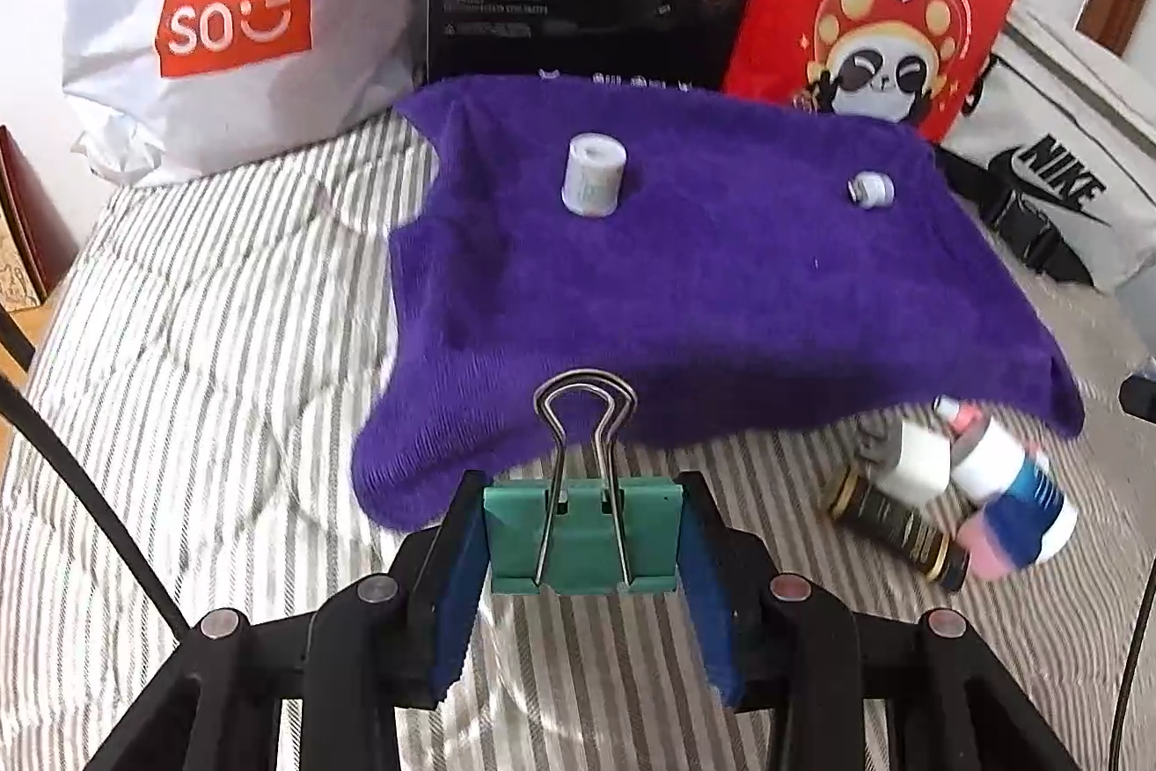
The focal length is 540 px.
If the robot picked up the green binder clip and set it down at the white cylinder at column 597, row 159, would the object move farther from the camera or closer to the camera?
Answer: farther
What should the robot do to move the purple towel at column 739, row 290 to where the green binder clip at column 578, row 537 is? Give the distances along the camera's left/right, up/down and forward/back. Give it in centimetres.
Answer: 7.8 left, then 6.7 down, then 14.8 back
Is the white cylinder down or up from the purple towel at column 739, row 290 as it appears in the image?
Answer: up
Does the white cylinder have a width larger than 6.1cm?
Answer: no
